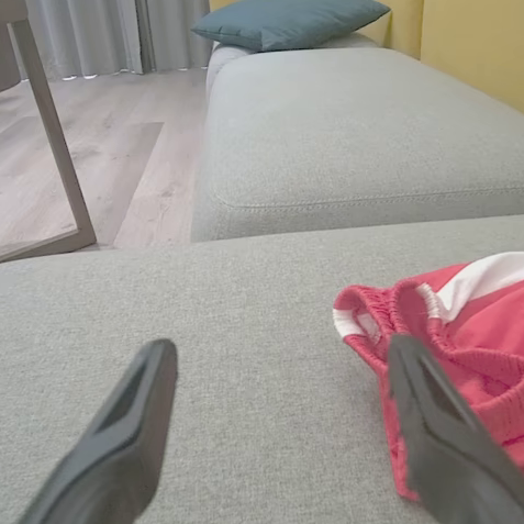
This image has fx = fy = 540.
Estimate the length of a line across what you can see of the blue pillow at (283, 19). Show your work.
Real size: about 64.7 cm
Opposite edges: (193, 26), (389, 12)
Apparent size = sqrt((389 - 193)^2 + (26 - 12)^2) = 196 px
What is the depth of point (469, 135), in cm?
74.1
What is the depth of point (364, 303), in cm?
27.9
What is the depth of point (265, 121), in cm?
86.3
